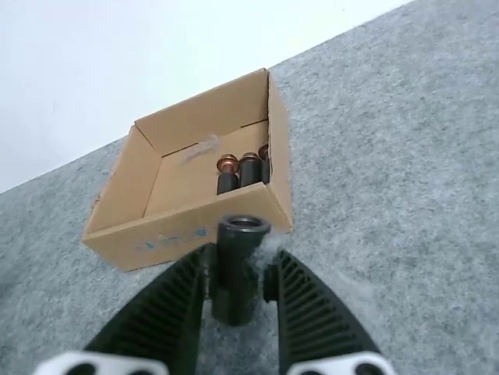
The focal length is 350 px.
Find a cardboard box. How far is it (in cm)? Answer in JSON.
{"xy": [150, 197], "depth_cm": 34.1}
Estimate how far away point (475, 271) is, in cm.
17.2
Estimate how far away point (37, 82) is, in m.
0.41
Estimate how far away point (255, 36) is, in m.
0.41
